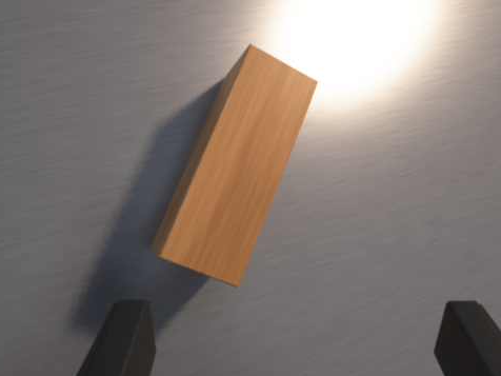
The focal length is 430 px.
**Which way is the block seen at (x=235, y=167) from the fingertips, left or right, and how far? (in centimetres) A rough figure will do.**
2 cm to the left.

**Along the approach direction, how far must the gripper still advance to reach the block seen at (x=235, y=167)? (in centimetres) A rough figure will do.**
Approx. 9 cm.

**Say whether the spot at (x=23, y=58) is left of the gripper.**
Yes.

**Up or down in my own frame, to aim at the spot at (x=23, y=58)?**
Up.

